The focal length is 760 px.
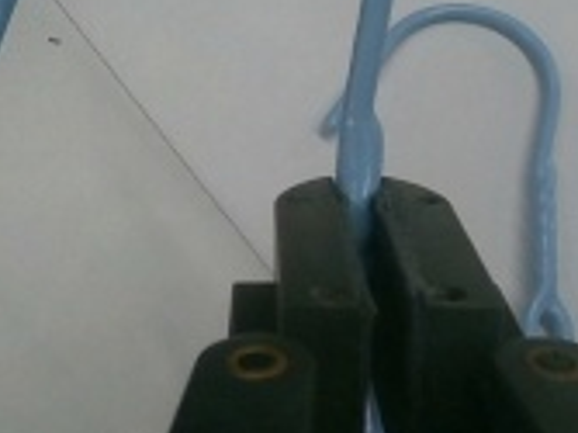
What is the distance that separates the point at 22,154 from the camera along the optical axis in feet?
0.628

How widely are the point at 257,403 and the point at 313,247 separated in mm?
26

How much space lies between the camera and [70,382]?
17.2 cm

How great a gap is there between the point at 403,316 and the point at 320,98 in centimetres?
12.4

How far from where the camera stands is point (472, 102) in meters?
0.195

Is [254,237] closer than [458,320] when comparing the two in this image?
No

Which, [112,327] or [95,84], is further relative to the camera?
[95,84]

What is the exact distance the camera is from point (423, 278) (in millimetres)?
79

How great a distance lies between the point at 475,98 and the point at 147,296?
0.097m

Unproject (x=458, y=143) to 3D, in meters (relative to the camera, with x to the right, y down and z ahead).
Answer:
(0.043, -0.019, 0.191)

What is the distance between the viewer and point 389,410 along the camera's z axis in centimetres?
8.3

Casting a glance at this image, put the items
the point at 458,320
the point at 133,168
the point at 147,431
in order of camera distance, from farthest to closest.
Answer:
the point at 133,168 → the point at 147,431 → the point at 458,320

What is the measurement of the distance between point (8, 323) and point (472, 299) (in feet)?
0.435

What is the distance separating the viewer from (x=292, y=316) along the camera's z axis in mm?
77

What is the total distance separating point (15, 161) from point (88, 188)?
21 millimetres

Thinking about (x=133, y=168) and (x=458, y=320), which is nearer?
(x=458, y=320)

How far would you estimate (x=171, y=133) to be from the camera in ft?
0.633

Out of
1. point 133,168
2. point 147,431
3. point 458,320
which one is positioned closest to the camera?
point 458,320

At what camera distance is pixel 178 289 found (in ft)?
0.588

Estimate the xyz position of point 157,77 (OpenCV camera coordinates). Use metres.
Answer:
(-0.035, -0.037, 0.198)

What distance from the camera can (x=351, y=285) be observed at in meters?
0.079

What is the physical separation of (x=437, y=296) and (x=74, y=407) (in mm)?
118

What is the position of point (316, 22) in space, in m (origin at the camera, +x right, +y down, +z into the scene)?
(0.008, -0.053, 0.204)
